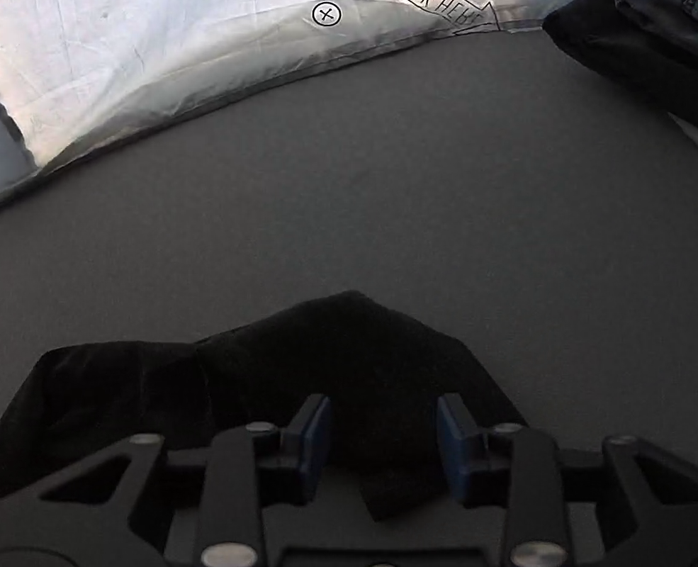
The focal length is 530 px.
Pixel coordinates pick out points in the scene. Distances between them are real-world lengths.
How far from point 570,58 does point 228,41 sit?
0.35m

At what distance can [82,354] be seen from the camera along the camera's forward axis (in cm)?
31.2

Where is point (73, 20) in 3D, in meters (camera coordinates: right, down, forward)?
(-0.273, -0.251, 0.416)

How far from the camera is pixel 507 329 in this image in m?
0.29

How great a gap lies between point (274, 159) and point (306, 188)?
56mm

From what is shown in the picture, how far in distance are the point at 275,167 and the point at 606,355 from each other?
29.8 centimetres

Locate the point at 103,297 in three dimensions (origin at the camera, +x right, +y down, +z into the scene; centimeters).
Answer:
(-19.4, 1.1, 38.4)

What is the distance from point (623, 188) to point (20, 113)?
577mm

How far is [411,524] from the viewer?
0.779ft

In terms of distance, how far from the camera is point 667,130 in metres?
0.37

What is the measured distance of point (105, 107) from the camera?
497mm

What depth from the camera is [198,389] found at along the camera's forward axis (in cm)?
26.5

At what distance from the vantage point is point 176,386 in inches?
10.56

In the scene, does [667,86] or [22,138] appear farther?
[22,138]

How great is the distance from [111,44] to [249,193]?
22.8 cm

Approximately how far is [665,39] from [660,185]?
0.439ft

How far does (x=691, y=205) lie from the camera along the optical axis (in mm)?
317

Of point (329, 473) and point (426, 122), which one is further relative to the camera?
point (426, 122)

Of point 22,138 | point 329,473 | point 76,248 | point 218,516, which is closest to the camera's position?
point 218,516

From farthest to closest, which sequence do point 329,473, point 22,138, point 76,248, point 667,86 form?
1. point 22,138
2. point 76,248
3. point 667,86
4. point 329,473

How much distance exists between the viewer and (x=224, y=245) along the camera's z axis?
0.39m

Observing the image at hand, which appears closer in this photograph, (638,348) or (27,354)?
(638,348)

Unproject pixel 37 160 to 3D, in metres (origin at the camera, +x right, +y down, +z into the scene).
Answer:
(-0.354, -0.136, 0.510)
